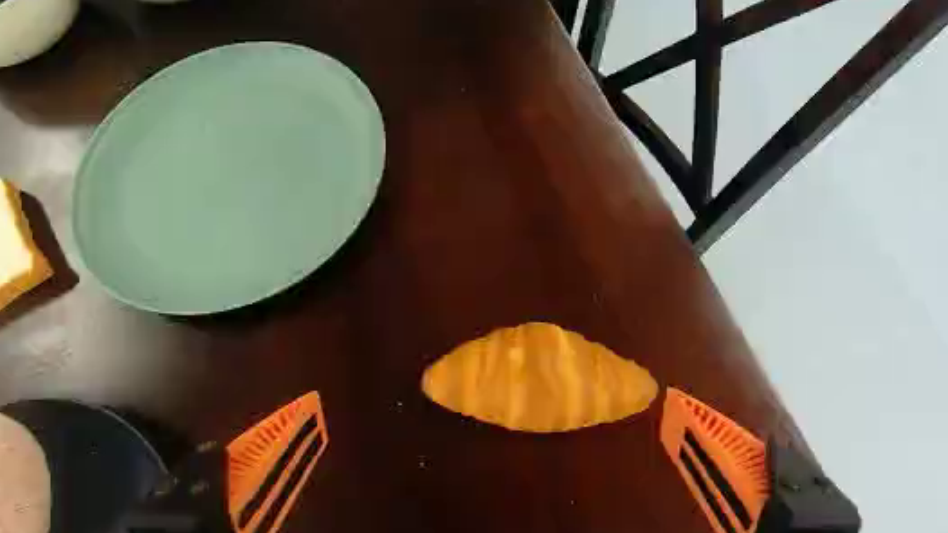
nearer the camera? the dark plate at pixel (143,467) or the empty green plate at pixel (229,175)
the dark plate
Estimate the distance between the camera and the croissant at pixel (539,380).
0.244 m
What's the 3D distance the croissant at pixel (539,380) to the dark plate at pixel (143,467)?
0.259 m
